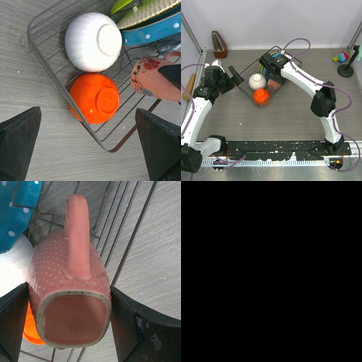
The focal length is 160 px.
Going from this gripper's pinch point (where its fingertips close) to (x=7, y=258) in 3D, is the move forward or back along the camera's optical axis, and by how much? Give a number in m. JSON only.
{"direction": "forward", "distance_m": 0.057}

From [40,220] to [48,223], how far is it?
0.015 m

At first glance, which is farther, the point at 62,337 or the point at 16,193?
the point at 16,193

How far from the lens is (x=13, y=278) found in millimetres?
217

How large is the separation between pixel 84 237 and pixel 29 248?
15.5 centimetres

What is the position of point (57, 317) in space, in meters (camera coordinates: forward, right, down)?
(0.107, -0.022, 0.030)

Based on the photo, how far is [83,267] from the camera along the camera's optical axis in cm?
10.6

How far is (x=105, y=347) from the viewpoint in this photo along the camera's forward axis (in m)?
0.335

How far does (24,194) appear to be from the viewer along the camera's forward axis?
0.722 ft

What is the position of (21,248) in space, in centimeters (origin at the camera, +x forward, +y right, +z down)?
(22.0, -9.8, -3.2)

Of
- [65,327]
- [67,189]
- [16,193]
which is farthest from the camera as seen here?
[67,189]

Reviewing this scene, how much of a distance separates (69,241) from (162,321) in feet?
0.234

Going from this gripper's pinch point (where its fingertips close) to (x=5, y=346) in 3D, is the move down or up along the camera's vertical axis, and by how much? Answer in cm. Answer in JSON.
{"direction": "down", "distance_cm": 2.6}

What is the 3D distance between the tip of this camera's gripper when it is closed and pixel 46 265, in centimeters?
4.0

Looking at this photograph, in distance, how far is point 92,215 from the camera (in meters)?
0.255

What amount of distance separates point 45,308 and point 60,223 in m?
0.187

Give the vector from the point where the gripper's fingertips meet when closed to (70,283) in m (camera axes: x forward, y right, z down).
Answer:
(-0.045, 0.007, -0.010)

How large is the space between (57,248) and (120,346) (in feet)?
0.281

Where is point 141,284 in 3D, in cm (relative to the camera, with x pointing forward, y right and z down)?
(28.9, 8.6, 2.3)

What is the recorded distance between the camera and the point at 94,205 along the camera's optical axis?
0.820ft

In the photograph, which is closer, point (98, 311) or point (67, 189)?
point (98, 311)

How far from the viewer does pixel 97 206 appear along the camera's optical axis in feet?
0.821

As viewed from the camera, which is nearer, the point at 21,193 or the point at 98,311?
the point at 98,311

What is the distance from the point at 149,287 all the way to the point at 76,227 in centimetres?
21.6

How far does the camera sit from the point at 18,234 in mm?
213

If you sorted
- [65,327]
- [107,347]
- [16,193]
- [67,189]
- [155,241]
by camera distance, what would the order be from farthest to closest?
[107,347] → [155,241] → [67,189] → [16,193] → [65,327]

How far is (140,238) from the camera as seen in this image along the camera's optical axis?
26.4 centimetres
